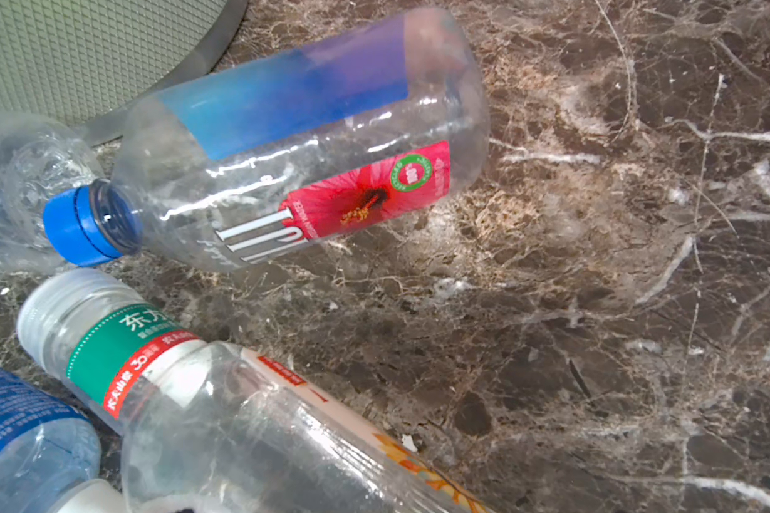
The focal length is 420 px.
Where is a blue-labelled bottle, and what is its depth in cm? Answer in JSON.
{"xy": [330, 136], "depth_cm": 15.1}
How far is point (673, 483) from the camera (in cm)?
17.3
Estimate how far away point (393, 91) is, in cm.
15.2
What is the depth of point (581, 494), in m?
0.174
